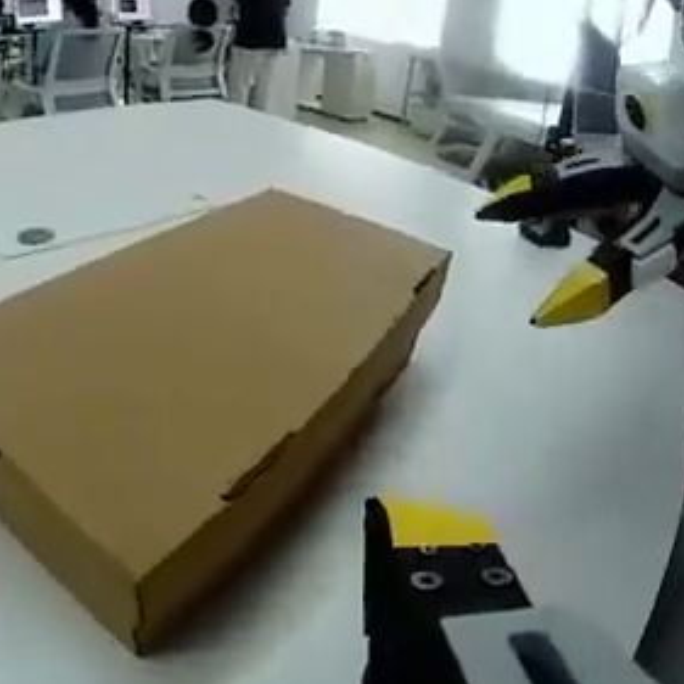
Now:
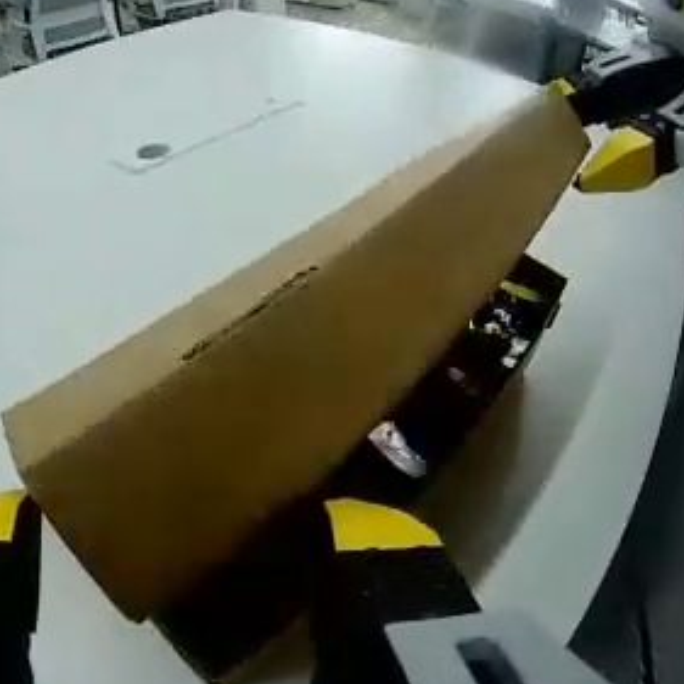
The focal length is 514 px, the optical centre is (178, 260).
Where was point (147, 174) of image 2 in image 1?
[15, 260]
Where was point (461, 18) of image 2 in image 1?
[468, 139]
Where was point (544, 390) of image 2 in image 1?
hidden
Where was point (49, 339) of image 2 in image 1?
out of view
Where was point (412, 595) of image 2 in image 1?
on the gripper
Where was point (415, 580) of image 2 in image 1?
on the gripper
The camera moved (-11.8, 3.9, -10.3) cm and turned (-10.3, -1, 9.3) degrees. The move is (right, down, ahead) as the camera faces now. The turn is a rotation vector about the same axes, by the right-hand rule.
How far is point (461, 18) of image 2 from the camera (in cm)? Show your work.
Same point in image 1: (468, 139)
Lens distortion: too large to triangulate
Estimated depth ≈ 204.7 cm
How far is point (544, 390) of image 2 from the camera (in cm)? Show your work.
Same point in image 1: hidden, so can't triangulate
Estimated depth ≈ 28.8 cm
